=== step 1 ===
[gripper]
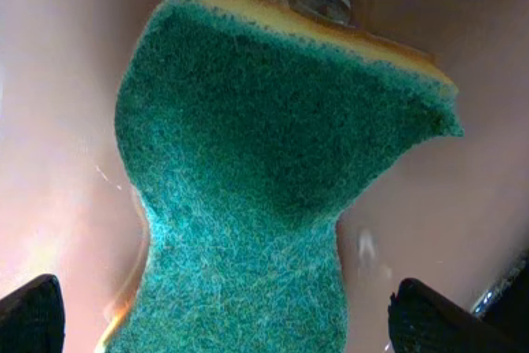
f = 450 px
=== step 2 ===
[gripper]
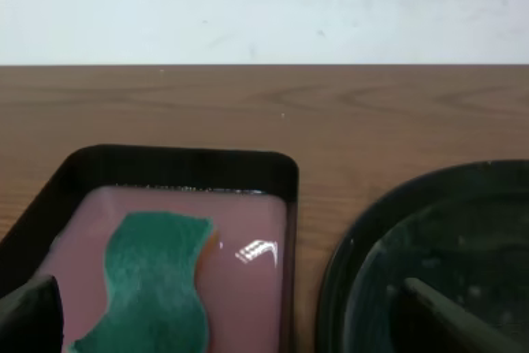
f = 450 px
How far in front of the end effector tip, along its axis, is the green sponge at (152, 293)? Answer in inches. 4.8
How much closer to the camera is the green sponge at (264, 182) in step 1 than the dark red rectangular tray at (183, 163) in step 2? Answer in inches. 10.6
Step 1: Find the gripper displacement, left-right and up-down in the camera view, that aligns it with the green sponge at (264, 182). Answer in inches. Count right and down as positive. +0.4, -0.8
